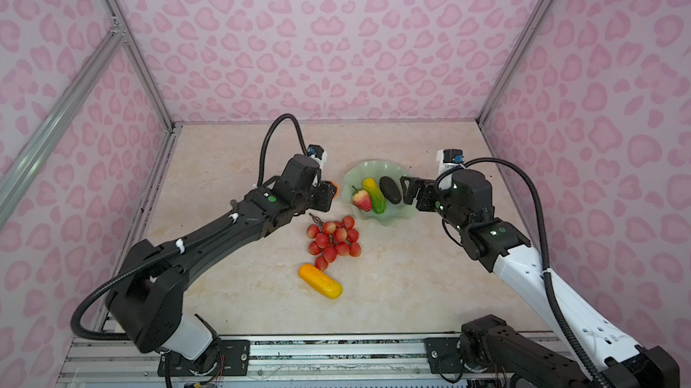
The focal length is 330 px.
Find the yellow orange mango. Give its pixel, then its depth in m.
(319, 280), 0.829 m
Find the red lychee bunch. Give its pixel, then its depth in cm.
(330, 240), 89.6 cm
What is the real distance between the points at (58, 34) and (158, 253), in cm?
62.2
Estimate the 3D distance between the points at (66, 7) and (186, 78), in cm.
39.1
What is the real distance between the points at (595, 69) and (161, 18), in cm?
114.9
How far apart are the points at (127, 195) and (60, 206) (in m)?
0.271
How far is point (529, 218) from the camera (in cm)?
102.5
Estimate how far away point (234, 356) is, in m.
0.743
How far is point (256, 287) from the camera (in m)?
0.852
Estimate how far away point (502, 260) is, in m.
0.532
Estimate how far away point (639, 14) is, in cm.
69.3
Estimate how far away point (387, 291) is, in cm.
84.5
